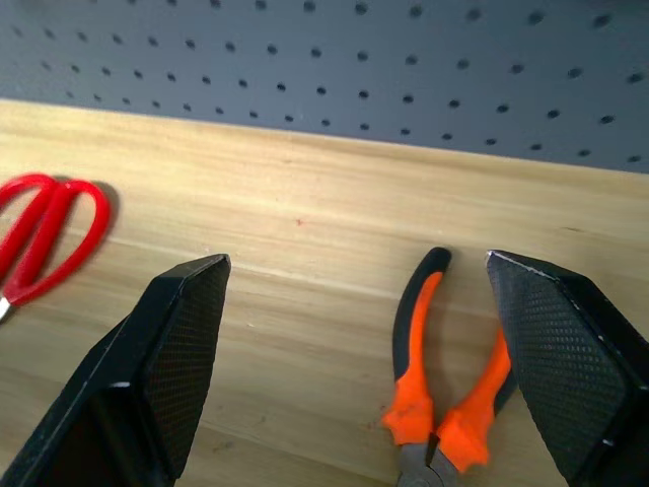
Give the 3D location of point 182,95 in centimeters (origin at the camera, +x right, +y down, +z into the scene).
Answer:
(-9.1, -9.8, 26.2)

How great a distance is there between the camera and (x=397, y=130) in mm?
240

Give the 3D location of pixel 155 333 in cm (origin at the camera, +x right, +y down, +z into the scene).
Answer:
(-2.7, 1.5, 6.5)

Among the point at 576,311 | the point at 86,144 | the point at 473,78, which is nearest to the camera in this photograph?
the point at 576,311

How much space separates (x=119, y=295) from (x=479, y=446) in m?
0.195

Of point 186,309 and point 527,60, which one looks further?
point 527,60

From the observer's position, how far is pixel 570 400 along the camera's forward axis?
0.069 metres

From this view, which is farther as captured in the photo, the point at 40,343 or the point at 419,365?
the point at 40,343

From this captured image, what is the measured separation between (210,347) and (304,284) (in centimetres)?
12.6

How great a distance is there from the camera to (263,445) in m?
0.178

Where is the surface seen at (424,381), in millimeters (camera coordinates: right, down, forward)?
(45, 59, 168)

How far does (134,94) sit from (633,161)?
31.0cm

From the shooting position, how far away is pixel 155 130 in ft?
0.928

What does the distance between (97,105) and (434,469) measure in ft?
1.042

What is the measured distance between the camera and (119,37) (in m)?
0.239

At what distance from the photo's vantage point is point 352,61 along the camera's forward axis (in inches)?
8.21

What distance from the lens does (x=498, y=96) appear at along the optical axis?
20.5 cm

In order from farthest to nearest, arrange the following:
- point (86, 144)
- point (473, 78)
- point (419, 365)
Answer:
point (86, 144) → point (473, 78) → point (419, 365)

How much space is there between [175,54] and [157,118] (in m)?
0.067

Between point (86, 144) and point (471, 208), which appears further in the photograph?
point (86, 144)

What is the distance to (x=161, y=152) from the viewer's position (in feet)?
0.891

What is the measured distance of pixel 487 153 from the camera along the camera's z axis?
0.776 feet

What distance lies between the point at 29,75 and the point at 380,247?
0.281m
